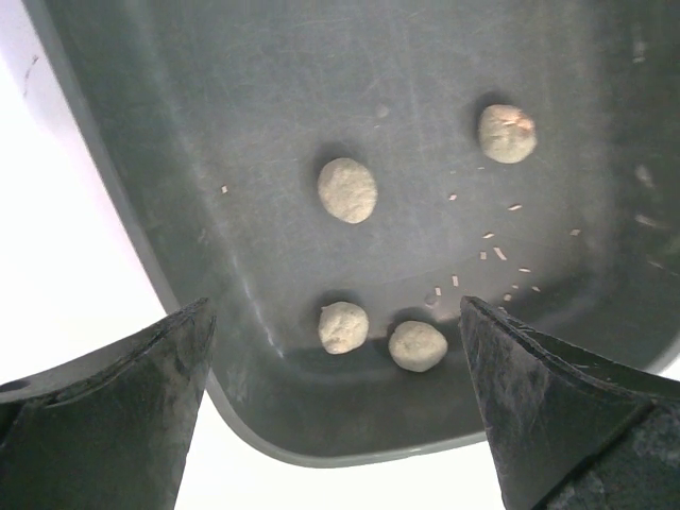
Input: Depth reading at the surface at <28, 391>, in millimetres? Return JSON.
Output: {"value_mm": 71}
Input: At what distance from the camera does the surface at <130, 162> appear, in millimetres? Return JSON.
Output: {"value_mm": 189}
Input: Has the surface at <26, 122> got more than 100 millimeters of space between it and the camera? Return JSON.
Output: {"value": true}
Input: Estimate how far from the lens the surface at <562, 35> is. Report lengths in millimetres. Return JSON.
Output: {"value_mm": 217}
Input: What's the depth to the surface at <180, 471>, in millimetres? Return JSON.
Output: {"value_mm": 116}
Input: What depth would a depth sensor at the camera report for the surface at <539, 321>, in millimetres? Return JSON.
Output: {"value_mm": 261}
